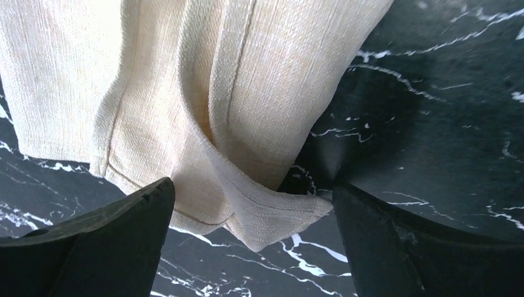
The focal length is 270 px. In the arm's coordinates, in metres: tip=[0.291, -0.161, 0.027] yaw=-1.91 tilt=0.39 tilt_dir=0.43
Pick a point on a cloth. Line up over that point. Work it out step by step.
Cloth: pixel (151, 85)
Spot straight below the gripper: (252, 182)
Gap right in the image ≈ -0.052 m
Gap up in the image ≈ 0.052 m
Image right, in the arm's axes = (cos(yaw), sin(yaw)) = (cos(-1.91), sin(-1.91)) = (-0.333, -0.943)
Image up, in the arm's axes = (-sin(yaw), cos(yaw)) = (0.943, -0.333)
Move = gap right × image right + gap up × image up = -0.052 × (-0.333, -0.943) + 0.052 × (0.943, -0.333) = (0.066, 0.032) m
Target = tip + move = (0.291, -0.161) + (0.066, 0.032) = (0.357, -0.129) m
Length of the move = √(0.066² + 0.032²) = 0.073 m
Lined up already (within 0.02 m)? 0.073 ≥ 0.02, so no
